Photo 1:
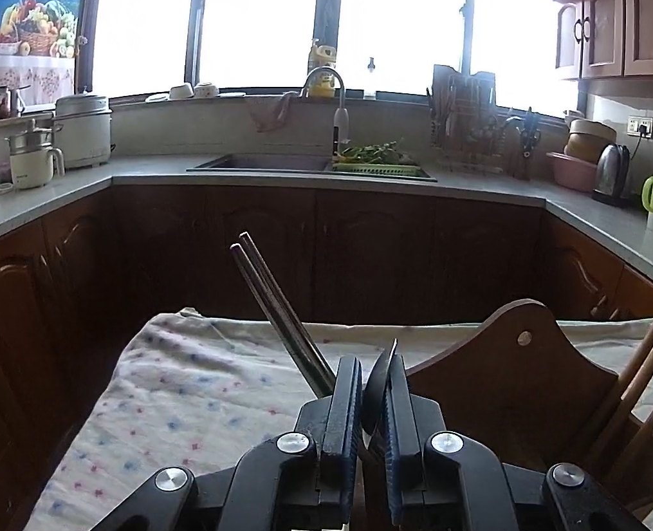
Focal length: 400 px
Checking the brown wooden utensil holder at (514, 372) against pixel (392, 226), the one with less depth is the brown wooden utensil holder at (514, 372).
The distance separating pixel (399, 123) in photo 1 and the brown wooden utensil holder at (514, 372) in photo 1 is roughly one hundred fifty-four centimetres.
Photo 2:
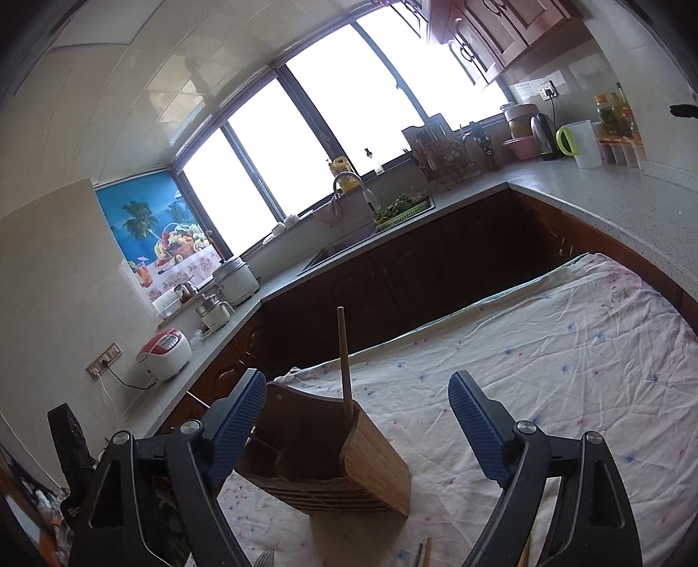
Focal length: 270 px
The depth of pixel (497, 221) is one hundred centimetres.
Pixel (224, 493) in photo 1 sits seven centimetres from the camera.
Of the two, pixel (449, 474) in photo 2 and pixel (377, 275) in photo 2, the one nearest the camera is pixel (449, 474) in photo 2.
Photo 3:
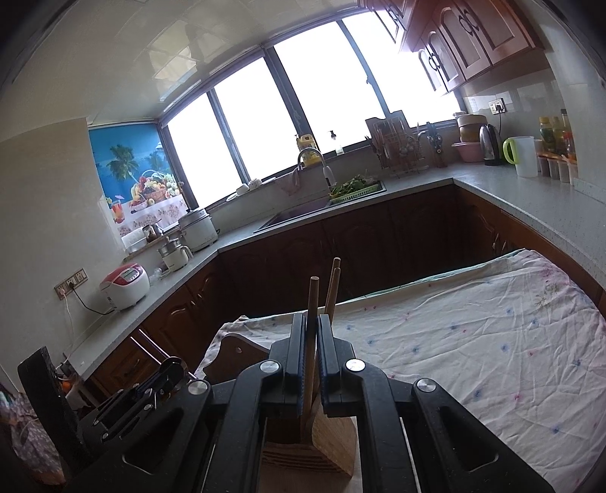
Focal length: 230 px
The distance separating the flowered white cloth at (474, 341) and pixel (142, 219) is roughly two hundred thirteen centimetres.
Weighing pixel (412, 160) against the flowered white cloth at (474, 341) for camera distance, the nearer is the flowered white cloth at (474, 341).
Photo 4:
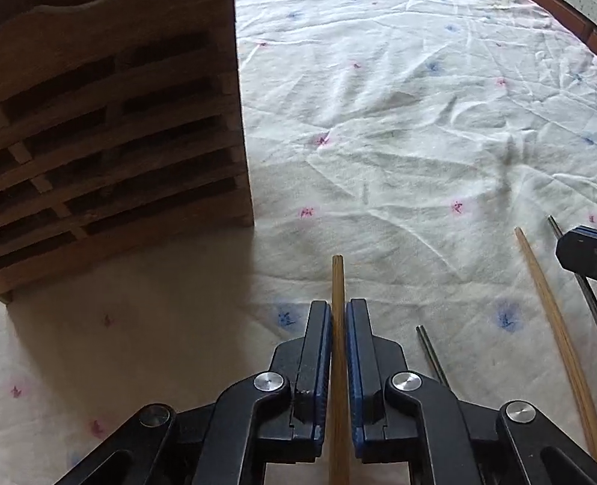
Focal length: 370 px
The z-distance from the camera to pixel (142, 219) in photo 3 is one hundred fifty-seven centimetres.
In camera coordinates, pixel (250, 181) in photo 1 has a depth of one hundred fifteen centimetres.
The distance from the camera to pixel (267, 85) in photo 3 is one hundred fifty-four centimetres.
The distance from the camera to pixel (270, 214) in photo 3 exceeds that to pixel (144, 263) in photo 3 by forty-three centimetres.
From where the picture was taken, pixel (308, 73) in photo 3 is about one hundred forty-three centimetres away.
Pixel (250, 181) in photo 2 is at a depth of one hundred ninety-two centimetres.
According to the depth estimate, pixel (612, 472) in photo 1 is thirteen centimetres from the camera.
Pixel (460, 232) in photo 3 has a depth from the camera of one hundred centimetres.
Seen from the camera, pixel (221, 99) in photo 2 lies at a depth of one hundred fifty centimetres.
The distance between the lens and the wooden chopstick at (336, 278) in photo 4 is fifteen centimetres.
